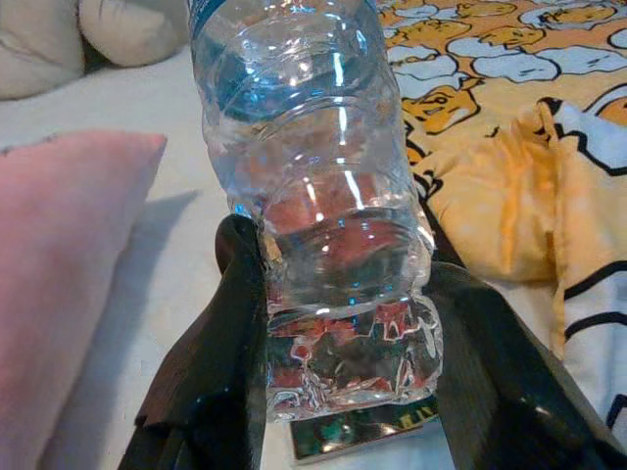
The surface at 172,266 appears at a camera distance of 35 centimeters.
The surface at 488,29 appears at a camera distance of 76 centimeters.
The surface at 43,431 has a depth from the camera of 21 centimeters.
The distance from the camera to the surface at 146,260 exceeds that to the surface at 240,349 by 30 centimeters.
